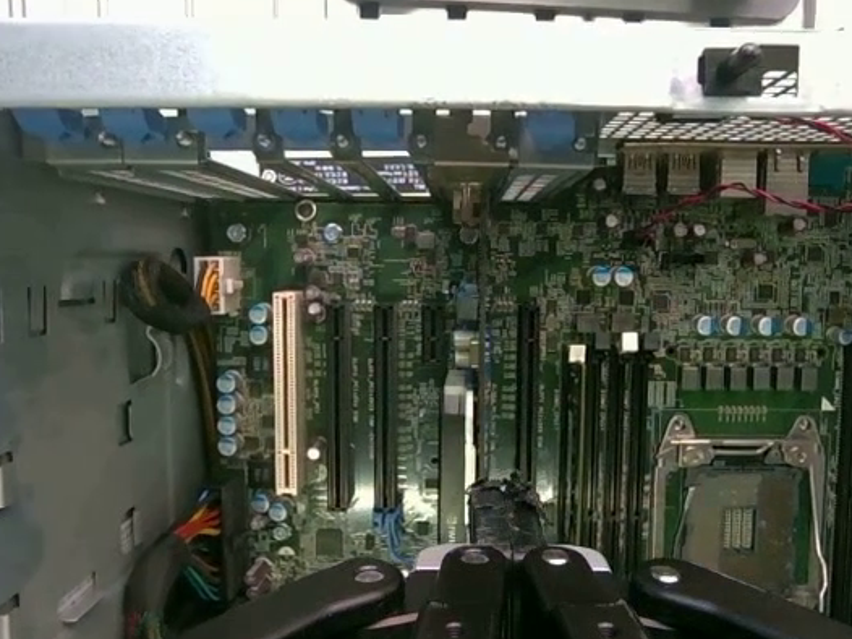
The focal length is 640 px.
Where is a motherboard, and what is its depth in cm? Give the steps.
Position in the image: (588, 352)
Edge pixels: (219, 375), (842, 389)
Size in the image = sqrt((842 - 219)^2 + (389 - 375)^2) = 623 px
Physical size: about 27.2 cm
Distance = focal length * physical size / size in the image = 640 * 27.2 / 623 = 27.9 cm
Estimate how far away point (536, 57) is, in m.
0.12
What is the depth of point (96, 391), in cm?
20.3
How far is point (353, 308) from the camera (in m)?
0.28
